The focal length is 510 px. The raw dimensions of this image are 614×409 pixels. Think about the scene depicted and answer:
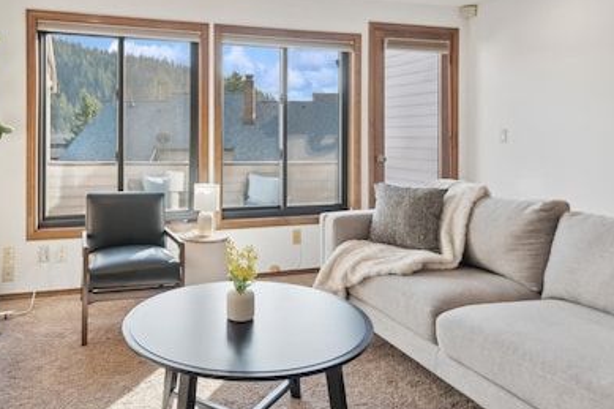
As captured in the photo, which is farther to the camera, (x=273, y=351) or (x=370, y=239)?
(x=370, y=239)

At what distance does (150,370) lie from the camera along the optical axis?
2550mm

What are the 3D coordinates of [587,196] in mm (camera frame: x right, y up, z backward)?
(2046, 75, -4102)

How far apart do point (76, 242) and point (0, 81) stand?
1.29 meters

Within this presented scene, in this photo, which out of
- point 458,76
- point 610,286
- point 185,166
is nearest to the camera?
point 610,286

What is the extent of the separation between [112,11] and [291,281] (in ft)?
8.35

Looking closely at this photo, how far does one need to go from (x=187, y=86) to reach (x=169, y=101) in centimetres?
20

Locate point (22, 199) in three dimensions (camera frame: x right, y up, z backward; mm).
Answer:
(-2052, 28, -3449)

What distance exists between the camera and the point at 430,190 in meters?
3.25

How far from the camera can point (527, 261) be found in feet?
8.98

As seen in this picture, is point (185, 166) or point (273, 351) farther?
point (185, 166)

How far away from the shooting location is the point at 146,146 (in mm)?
3931

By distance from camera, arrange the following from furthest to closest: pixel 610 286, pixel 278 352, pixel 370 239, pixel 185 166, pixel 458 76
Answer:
pixel 458 76, pixel 185 166, pixel 370 239, pixel 610 286, pixel 278 352

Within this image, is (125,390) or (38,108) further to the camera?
(38,108)

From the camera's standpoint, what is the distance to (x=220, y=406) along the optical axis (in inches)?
82.6

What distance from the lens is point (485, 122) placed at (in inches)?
195

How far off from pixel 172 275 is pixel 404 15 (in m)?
3.30

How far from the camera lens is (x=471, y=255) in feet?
9.98

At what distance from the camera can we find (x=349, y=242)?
10.6ft

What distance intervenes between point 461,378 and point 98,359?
69.6 inches

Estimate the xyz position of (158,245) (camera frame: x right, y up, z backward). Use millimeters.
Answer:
(-995, -274, -3332)

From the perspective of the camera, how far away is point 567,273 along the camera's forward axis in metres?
2.50

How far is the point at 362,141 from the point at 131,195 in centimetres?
220
